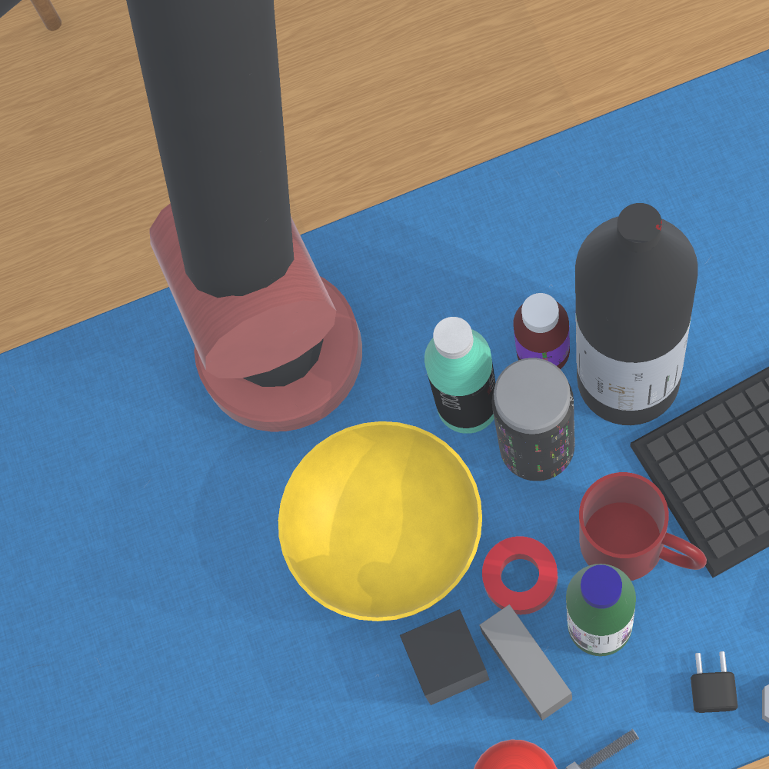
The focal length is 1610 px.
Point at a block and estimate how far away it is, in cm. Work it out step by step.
Position in the image: (526, 662)
Endpoints: (494, 615), (558, 708)
Size in pixels = √((558 − 494)² + (708 − 615)²) = 113 px
Real size ≈ 8.8 cm
Distance from the camera = focal length × real size ÷ size in pixels = 1610 × 8.8 ÷ 113 = 125.4 cm
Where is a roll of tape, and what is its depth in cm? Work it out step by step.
Position in the image: (509, 554)
Endpoints: (519, 536), (519, 614)
Size in pixels = 614 − 536 = 78 px
Real size ≈ 6.4 cm
Distance from the camera = focal length × real size ÷ size in pixels = 1610 × 6.4 ÷ 78 = 132.1 cm
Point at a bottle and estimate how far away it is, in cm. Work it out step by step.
Position in the image: (633, 314)
Endpoints: (576, 314), (690, 314)
Size in pixels = 690 − 576 = 114 px
Real size ≈ 8.4 cm
Distance from the camera = focal length × real size ÷ size in pixels = 1610 × 8.4 ÷ 114 = 118.6 cm
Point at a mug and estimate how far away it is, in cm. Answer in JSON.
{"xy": [630, 527], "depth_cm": 133.4}
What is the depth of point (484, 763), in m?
1.237
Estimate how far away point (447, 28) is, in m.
2.592
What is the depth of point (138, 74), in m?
2.632
